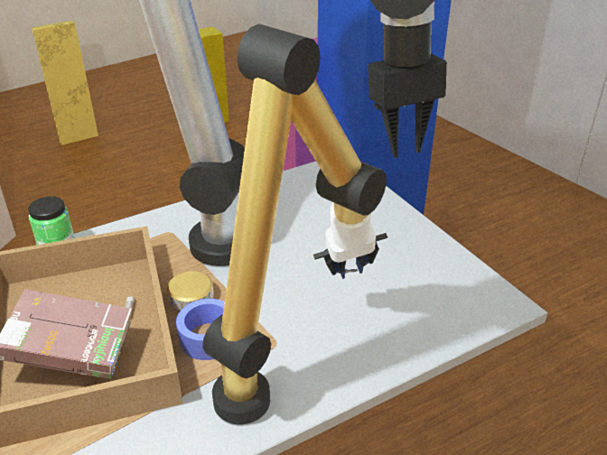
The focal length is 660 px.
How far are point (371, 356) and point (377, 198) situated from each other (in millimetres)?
328

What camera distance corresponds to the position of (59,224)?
49.84 inches

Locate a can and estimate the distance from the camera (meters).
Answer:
(189, 289), 1.222 meters

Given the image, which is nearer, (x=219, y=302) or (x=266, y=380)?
(x=266, y=380)

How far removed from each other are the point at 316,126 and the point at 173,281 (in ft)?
1.728

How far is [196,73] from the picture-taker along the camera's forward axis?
3.731 feet

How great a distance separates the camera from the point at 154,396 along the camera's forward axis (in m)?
1.023

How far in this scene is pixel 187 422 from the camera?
1.026 metres

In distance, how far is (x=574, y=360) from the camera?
2.312 meters

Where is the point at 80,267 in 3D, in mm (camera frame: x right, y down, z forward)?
(-443, 80, 1311)

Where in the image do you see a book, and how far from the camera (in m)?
[64, 334], 1.057 m

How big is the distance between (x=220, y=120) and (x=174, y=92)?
0.100 meters

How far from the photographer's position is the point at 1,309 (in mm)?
1223

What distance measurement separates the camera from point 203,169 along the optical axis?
121.0cm

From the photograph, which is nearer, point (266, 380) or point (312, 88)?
point (312, 88)

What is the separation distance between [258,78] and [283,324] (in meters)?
0.536

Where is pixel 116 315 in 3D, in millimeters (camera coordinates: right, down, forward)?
(-314, 148, 1108)

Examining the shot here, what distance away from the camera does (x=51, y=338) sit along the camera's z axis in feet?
3.434

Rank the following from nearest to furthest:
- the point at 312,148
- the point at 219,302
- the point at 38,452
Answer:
the point at 312,148
the point at 38,452
the point at 219,302
